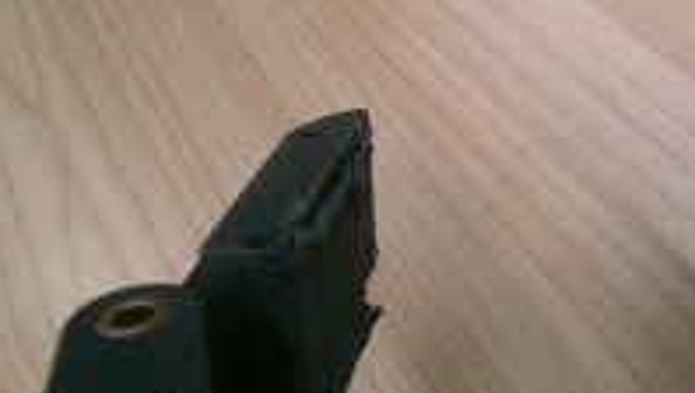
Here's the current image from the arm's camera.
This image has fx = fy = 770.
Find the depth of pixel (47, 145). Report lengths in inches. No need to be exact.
6 inches

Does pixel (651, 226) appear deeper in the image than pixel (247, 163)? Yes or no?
no

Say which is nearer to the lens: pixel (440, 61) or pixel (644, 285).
pixel (644, 285)

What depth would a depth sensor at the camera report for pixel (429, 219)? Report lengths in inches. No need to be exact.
5 inches

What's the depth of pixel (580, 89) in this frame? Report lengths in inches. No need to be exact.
5 inches

